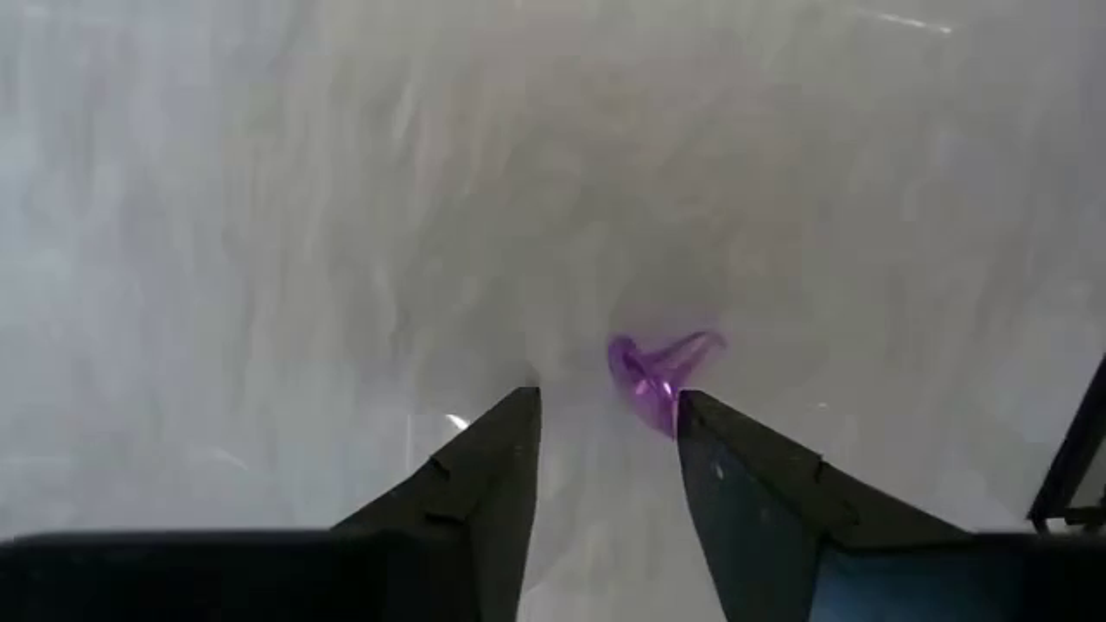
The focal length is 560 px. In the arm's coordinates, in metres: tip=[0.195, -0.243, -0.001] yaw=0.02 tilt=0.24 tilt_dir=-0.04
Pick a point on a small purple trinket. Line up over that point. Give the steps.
Small purple trinket: at (662, 367)
Where the gripper would land: (603, 404)
Offset right in the picture ~ 0.012 m
Offset up in the picture ~ 0.008 m
Picture right, in the arm's axes = (cos(yaw), sin(yaw)) = (cos(0.02), sin(0.02)) = (1.000, 0.020)
Picture up, in the arm's axes = (-sin(yaw), cos(yaw)) = (-0.020, 1.000)
Move = offset right * picture right + offset up * picture up = 0.012 * (1.000, 0.020) + 0.008 * (-0.020, 1.000) = (0.012, 0.008) m
Target = tip + move = (0.195, -0.243) + (0.012, 0.008) = (0.207, -0.235) m
Distance to move = sqrt(0.012**2 + 0.008**2) = 0.014 m
Lined up before the move (within 0.02 m)? 0.014 < 0.02, so yes
